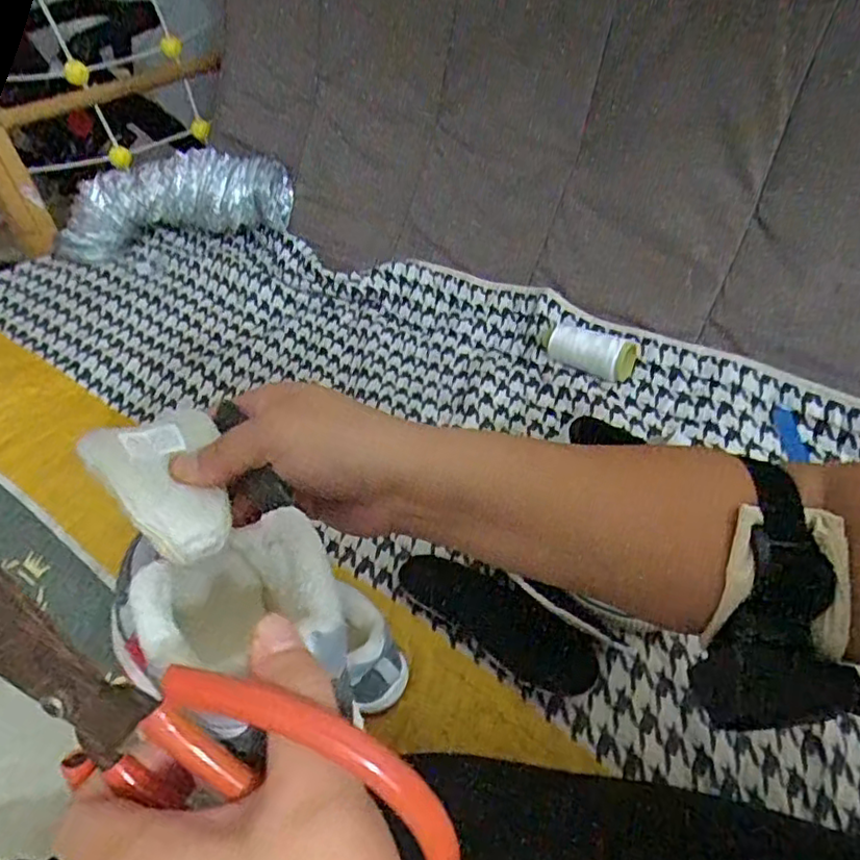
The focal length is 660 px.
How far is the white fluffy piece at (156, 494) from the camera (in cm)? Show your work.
Opposite edges: (148, 423), (183, 565)
Real span ≈ 6.3 cm
Span in pixels = √((183 - 148)² + (565 - 423)²) = 146 px
Depth = focal length × real span / span in pixels = 660 × 6.3 / 146 = 28.5 cm
